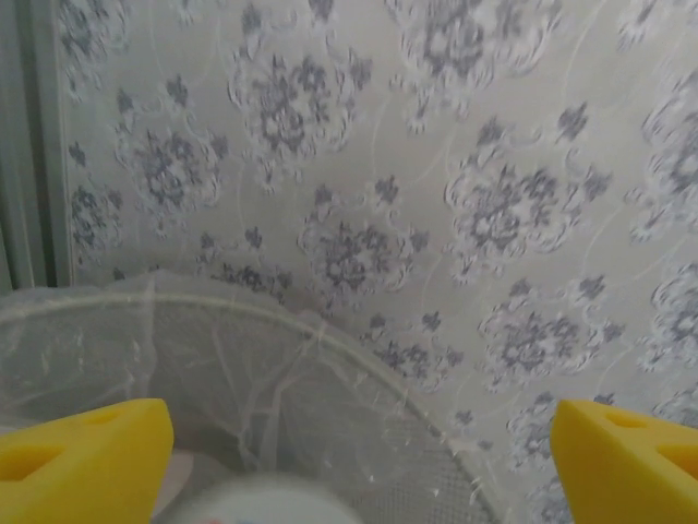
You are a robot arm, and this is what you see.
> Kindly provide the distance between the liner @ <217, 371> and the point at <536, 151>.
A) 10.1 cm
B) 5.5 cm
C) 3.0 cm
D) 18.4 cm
D
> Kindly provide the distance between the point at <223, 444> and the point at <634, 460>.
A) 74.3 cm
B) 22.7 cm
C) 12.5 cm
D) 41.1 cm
B
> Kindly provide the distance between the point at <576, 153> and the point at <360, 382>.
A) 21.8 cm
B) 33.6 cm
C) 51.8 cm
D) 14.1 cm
D
